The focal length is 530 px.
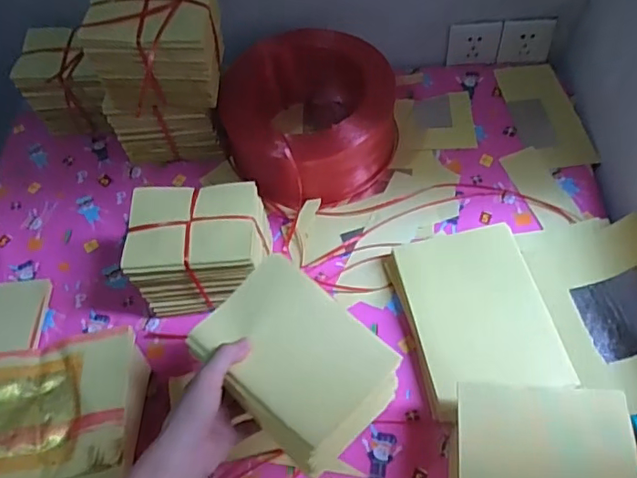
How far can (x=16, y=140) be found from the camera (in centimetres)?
91.2

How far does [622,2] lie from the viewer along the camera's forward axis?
2.427ft

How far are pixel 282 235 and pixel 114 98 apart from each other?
0.314 m

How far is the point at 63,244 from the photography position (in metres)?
0.809

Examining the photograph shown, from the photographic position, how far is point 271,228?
79.0cm

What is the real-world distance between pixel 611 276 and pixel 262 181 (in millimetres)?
504

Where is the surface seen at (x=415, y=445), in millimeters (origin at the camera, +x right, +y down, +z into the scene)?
(114, 243, 627)

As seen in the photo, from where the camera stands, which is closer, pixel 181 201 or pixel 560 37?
pixel 181 201

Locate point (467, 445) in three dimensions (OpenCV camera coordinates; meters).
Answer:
(0.146, 0.202, 0.520)

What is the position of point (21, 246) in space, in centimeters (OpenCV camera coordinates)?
(-45.1, 1.2, 80.8)

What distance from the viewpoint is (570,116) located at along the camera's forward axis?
2.795 ft

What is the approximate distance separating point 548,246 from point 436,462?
0.330 metres

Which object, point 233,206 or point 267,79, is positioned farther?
point 267,79

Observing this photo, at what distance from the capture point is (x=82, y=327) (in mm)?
737

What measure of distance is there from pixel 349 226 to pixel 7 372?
474 mm

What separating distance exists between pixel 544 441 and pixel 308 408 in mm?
232

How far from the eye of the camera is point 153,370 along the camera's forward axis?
2.306 ft

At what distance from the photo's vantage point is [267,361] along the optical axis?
49.5 cm

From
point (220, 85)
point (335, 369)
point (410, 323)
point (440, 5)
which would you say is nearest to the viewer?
point (335, 369)

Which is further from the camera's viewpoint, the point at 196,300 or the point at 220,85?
the point at 220,85

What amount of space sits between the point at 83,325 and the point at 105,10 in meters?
0.420

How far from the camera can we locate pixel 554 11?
0.857 meters

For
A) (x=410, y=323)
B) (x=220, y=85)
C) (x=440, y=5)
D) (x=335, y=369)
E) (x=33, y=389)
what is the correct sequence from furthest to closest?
(x=440, y=5) > (x=220, y=85) > (x=410, y=323) > (x=33, y=389) > (x=335, y=369)
